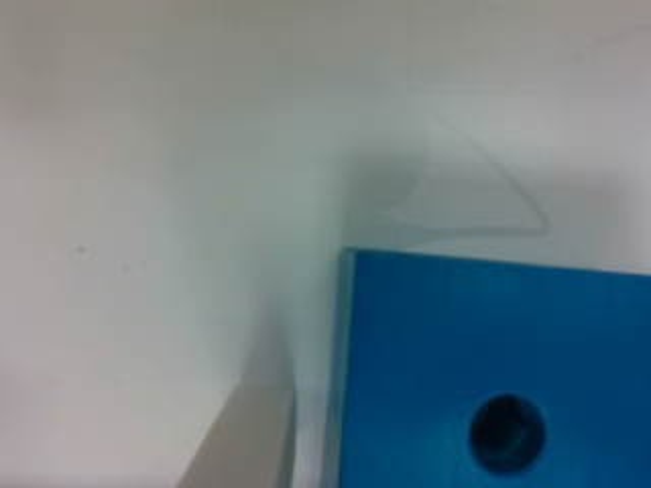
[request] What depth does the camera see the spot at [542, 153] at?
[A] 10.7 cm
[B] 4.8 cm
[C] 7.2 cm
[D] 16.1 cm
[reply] [D] 16.1 cm
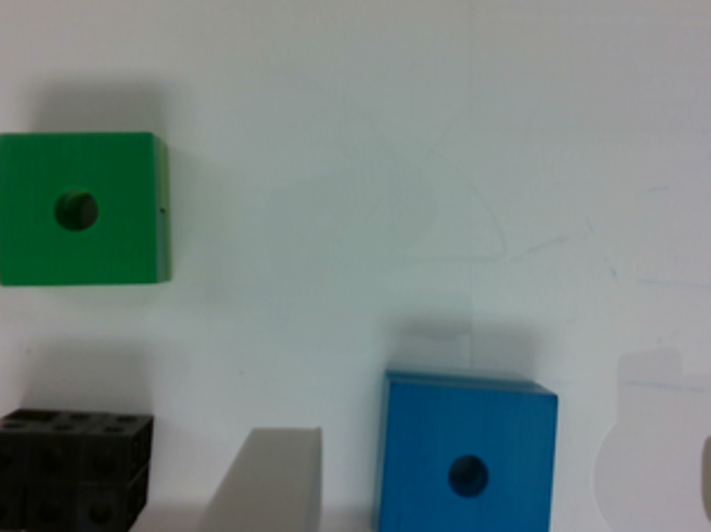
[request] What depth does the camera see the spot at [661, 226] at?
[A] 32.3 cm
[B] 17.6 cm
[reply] [A] 32.3 cm
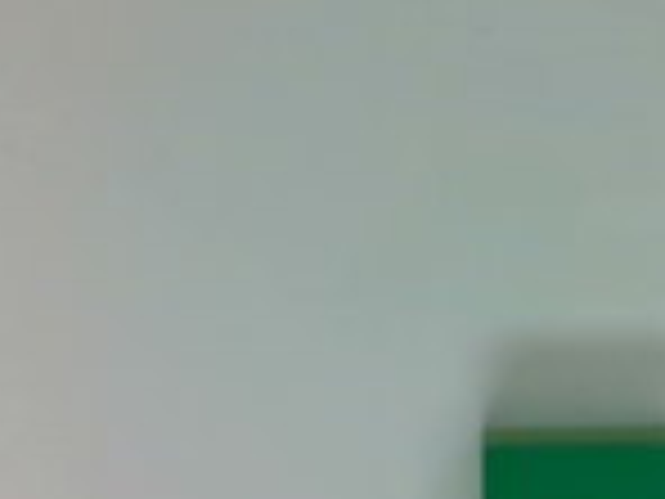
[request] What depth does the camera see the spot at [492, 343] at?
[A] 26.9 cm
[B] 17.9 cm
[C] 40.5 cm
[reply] [C] 40.5 cm
